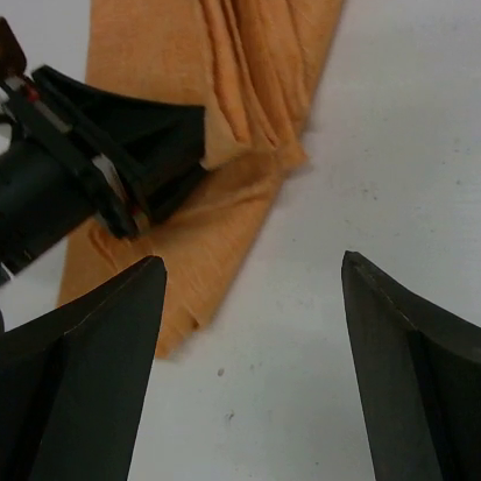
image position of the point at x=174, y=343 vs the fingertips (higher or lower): Lower.
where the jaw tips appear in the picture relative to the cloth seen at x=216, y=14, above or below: Below.
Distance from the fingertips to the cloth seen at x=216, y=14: 0.23m.
